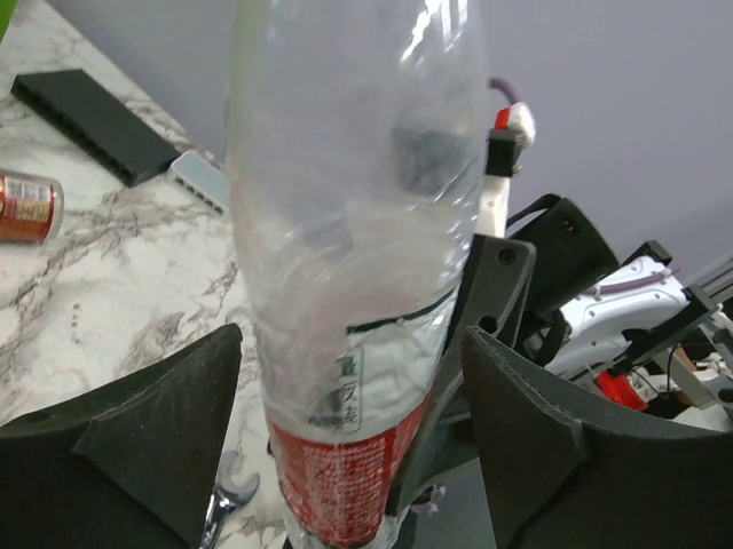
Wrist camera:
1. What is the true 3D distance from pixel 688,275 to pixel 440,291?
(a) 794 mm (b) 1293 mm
(a)
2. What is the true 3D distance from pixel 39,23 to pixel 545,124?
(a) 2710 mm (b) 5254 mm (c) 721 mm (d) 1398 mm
(c)
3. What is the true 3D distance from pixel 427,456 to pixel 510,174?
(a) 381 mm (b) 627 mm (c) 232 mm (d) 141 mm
(d)
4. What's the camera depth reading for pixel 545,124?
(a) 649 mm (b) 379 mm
(a)
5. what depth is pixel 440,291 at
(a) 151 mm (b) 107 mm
(b)
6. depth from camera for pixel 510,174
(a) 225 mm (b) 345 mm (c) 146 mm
(a)
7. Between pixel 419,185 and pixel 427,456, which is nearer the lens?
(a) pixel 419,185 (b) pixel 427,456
(a)
